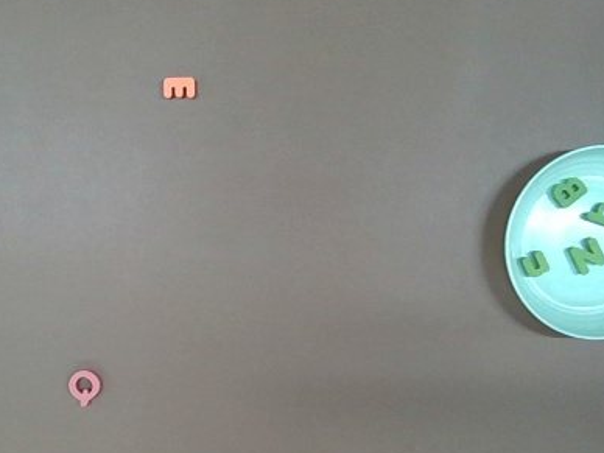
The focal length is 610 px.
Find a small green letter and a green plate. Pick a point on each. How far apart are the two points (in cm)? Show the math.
Small green letter: at (570, 189), depth ≈ 62.1 cm
Green plate: at (601, 243), depth ≈ 63.1 cm
Difference in the image plane ≈ 6.8 cm
Depth difference = 63.1 − 62.1 = 1.0 cm
Distance = √(difference in the image plane² + depth difference²) = √(6.8² + 1.0²) = 6.9 cm
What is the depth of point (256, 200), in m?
0.634
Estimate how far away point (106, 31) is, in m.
0.622
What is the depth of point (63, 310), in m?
0.643
